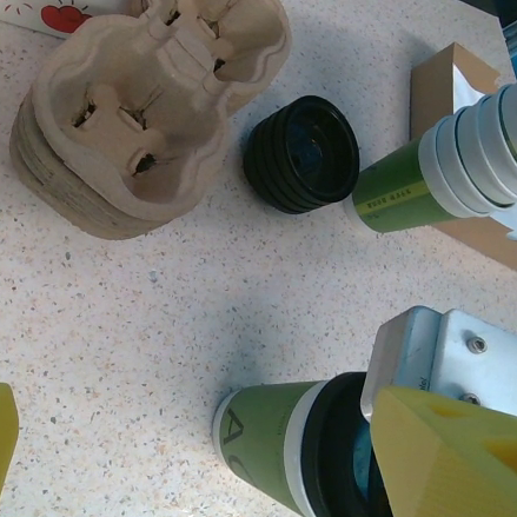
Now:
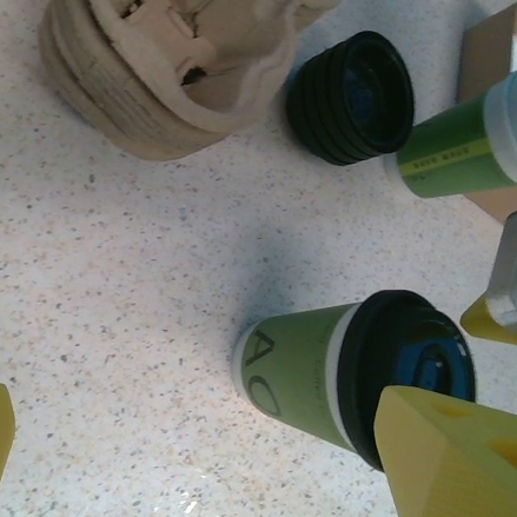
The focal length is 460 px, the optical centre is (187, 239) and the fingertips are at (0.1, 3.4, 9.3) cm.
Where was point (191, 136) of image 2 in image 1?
[142, 224]
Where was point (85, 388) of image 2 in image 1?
[74, 445]
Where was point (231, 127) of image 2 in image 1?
[174, 214]
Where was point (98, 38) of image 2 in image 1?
[52, 157]
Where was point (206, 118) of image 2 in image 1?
[151, 210]
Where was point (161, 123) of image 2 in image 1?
[114, 217]
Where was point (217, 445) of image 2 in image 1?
[201, 486]
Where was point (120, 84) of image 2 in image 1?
[76, 189]
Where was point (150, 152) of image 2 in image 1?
[112, 235]
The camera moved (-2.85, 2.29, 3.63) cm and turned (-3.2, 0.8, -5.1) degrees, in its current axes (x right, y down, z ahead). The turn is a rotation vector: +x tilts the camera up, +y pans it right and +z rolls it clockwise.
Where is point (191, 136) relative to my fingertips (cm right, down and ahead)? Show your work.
In image 1: (142, 224)
Lens distortion: small
With the camera's turn undone = (142, 224) rotated by (3.2, -0.8, 5.1) degrees = (138, 194)
Shift in y = 194 - 136 = 58 px
Pixels from centre = 194 - 239 = -45 px
Depth = (focal length * move down - pixels from centre * move ahead) / shift = (460 * 2.29 - (-45) * 3.63) / 58 = (1053.4 - (-163.35)) / 58 = 1216.75 / 58 = 21.0 cm
Right of the camera = (x - centre x) * depth / focal length = (191 - 187) * 21.0 / 460 = 0.2 cm
Down from the camera = (y - centre y) * depth / focal length = (136 - 239) * 21.0 / 460 = -4.7 cm
From the fingertips = (right, down, depth) - fingertips = (0.2, -4.7, 21.0) - (0.1, 3.4, 9.3) = (0.1, -8.1, 11.7) cm
Between the fingers? no
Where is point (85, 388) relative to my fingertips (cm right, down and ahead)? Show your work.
In image 1: (74, 445)
Lens distortion: small
With the camera's turn undone = (74, 445) rotated by (3.2, -0.8, 5.1) degrees = (53, 405)
Shift in x = 53 - 85 = -32 px
Pixels from centre = 53 - 187 = -134 px
Depth = (focal length * move right - pixels from centre * move ahead) / shift = (460 * (-2.85) - (-134) * 3.63) / (-32) = (-1311 - (-486.42)) / (-32) = -824.58 / (-32) = 25.8 cm
Right of the camera = (x - centre x) * depth / focal length = (85 - 187) * 25.8 / 460 = -5.7 cm
Down from the camera = (y - centre y) * depth / focal length = (388 - 239) * 25.8 / 460 = 8.4 cm
From the fingertips = (right, down, depth) - fingertips = (-5.7, 8.4, 25.8) - (0.1, 3.4, 9.3) = (-5.8, 5.0, 16.5) cm
Between the fingers? no
